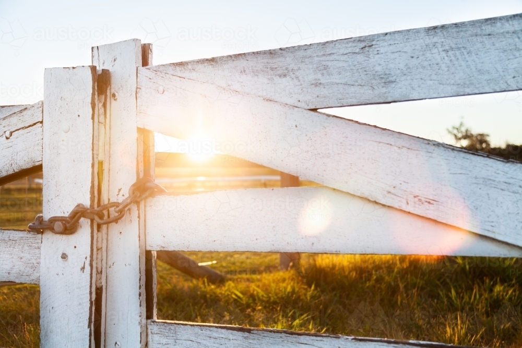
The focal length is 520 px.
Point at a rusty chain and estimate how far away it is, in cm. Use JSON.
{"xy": [98, 212], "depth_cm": 109.7}
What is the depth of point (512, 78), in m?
0.92
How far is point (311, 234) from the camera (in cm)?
102.8
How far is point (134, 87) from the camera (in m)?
1.15
